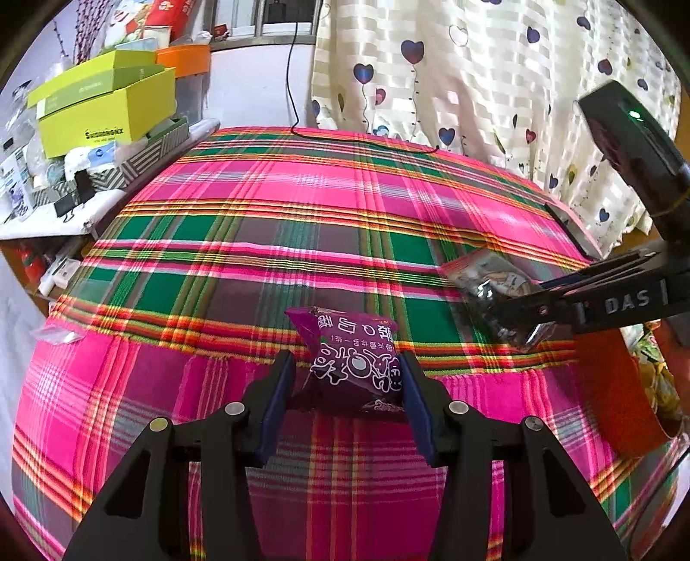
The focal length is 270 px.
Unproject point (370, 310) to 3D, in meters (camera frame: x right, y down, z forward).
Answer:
(0.018, 0.013, 0.174)

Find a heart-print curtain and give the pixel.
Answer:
(475,78)

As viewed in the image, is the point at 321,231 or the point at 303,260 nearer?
the point at 303,260

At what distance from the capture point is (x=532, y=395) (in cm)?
14.0

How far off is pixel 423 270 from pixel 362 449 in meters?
0.144

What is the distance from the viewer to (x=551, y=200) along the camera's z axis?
45.8 cm

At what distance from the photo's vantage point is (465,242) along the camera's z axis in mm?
247

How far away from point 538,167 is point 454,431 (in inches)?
33.84

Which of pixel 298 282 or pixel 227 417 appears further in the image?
pixel 298 282

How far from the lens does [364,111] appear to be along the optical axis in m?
0.463

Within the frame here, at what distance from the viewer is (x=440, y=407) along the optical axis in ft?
0.251

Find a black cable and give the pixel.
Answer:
(366, 143)

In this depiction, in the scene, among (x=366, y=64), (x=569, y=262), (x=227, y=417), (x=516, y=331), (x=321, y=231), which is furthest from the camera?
(x=366, y=64)

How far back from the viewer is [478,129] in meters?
0.467

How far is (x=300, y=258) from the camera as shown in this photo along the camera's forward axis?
19.9cm

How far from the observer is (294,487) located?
0.097m

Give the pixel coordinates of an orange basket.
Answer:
(617, 389)

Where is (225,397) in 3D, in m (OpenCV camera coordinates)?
(-0.062, 0.056, 0.122)

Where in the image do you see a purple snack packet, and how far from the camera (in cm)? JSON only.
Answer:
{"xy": [356, 358], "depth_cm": 10.3}

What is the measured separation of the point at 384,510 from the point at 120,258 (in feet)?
0.877

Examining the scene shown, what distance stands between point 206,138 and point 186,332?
16.88 inches
